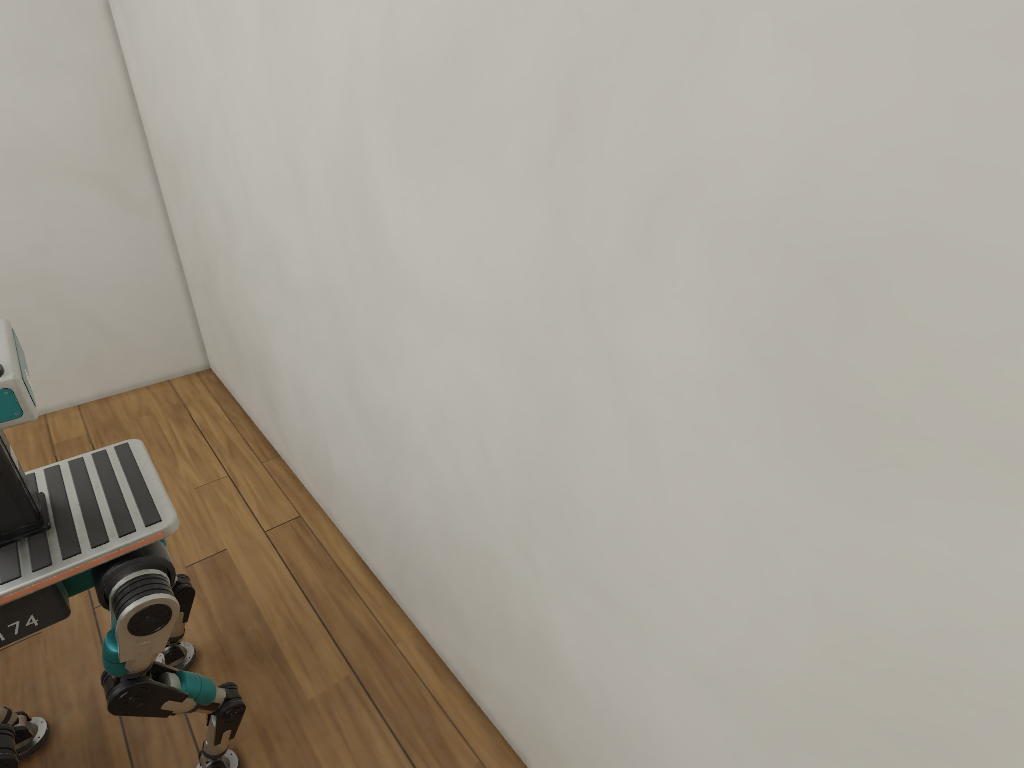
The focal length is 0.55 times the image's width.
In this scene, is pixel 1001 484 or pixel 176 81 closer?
pixel 1001 484

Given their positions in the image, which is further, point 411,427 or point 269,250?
point 269,250

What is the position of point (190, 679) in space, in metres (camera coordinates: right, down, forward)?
(-0.653, 0.601, 1.181)

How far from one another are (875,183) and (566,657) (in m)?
0.93

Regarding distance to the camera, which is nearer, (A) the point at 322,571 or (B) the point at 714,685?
(B) the point at 714,685

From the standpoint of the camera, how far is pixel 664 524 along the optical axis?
2.511 ft

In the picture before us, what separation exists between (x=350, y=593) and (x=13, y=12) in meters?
2.45

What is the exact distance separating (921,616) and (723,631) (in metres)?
0.25

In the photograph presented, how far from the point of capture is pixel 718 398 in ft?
2.09

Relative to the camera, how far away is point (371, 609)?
1788mm

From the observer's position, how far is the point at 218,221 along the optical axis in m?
2.05

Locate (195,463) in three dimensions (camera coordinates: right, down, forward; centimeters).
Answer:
(-131.0, 32.9, 240.4)

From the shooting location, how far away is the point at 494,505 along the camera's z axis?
3.658ft

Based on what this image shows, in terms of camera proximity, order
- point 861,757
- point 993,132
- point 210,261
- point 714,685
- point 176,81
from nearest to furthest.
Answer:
point 993,132 → point 861,757 → point 714,685 → point 176,81 → point 210,261

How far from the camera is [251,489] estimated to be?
7.437ft

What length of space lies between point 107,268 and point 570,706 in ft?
8.96

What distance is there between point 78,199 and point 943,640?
3.15 meters

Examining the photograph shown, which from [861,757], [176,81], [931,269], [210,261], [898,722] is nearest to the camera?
[931,269]

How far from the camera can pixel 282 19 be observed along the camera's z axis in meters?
1.17

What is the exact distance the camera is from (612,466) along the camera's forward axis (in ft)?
2.66

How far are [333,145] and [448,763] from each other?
1432 mm

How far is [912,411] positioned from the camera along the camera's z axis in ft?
1.60

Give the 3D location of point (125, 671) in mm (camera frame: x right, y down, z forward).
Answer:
(-691, 514, 1039)
